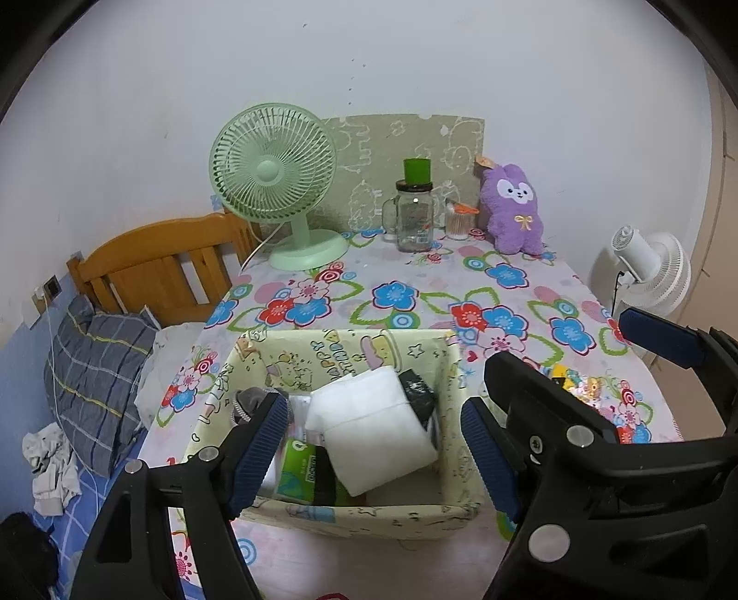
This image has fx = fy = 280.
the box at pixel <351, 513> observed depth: 12.7 cm
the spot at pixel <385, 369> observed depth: 22.6 cm
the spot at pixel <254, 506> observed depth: 12.7 cm
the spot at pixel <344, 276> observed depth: 50.6 cm
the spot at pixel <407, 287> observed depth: 46.3 cm
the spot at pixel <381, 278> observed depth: 49.0 cm
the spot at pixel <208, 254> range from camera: 67.4 cm
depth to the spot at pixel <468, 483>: 13.8 cm
